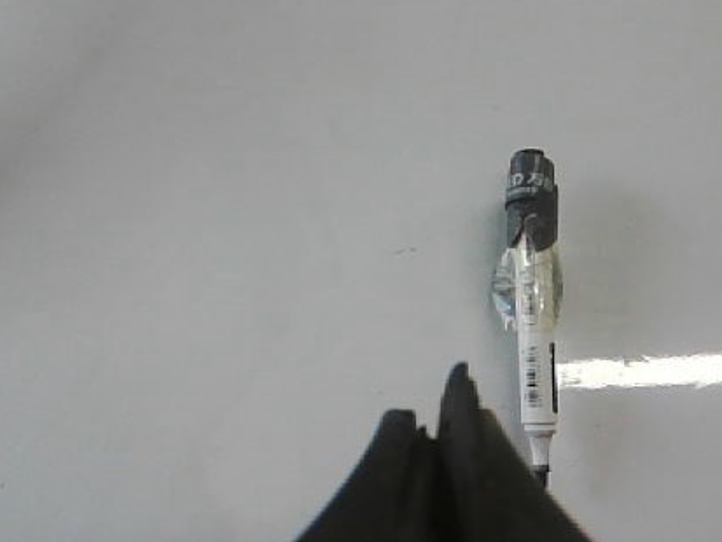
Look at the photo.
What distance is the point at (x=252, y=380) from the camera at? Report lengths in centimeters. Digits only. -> 37.0
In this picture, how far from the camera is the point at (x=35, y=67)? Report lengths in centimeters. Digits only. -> 40.5
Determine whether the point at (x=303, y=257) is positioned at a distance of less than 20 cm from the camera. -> no
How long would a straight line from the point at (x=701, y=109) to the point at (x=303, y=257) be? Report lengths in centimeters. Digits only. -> 18.8
